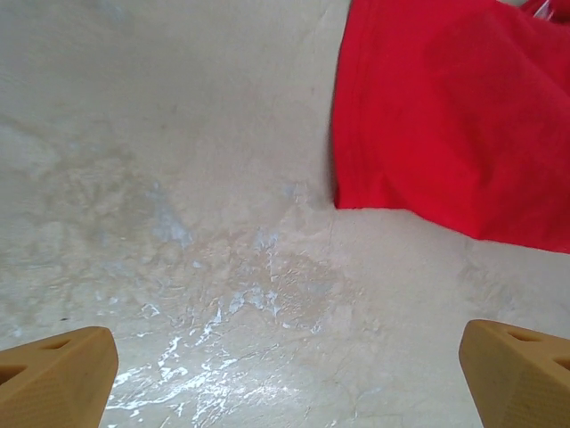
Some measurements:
How far apart, point to point, are the surface at [399, 152] and the surface at [197, 98]? [mm] -> 130 millimeters.
Please compare the surface at [399, 152] and the surface at [221, 316] and say which is nearer to the camera. -> The surface at [221, 316].
Could you check if the surface at [289, 258] is closer to the camera than 400 millimeters? -> Yes.
Compute the depth of the surface at [498, 163] in camera coordinates. [mm] -> 236 millimeters.
